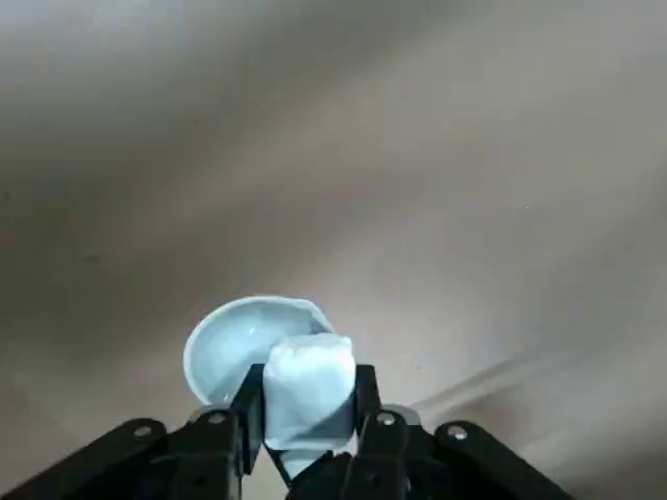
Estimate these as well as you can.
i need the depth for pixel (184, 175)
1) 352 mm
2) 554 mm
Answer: 1
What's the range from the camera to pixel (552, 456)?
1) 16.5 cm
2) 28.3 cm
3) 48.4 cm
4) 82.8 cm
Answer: 3
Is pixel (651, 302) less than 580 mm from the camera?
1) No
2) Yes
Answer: 2
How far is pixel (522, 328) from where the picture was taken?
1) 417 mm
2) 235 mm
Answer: 1
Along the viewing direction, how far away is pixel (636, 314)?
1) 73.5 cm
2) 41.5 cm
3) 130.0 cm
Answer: 2
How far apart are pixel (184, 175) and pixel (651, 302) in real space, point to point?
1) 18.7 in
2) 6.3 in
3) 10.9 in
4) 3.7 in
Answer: 1
